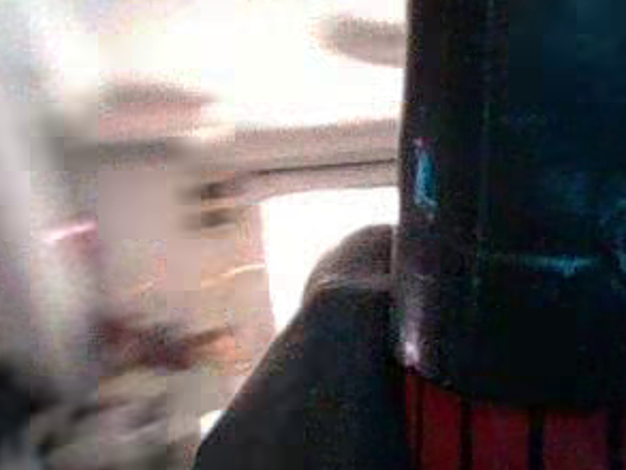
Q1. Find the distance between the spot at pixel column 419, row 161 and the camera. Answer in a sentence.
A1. The spot at pixel column 419, row 161 is at a depth of 2.4 inches.

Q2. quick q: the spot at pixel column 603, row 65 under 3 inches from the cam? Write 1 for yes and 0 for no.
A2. 1

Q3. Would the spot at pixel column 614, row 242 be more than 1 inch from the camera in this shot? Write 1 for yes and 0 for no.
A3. 1

